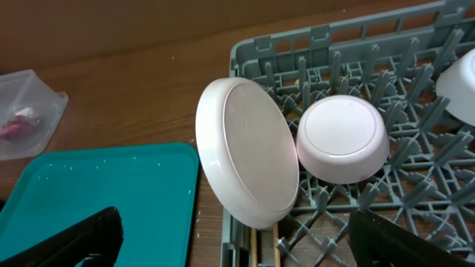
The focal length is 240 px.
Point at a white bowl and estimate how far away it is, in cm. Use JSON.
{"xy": [342, 136], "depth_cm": 28.4}
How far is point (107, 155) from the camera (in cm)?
49.5
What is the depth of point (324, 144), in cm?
28.8
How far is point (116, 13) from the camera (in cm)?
59.4
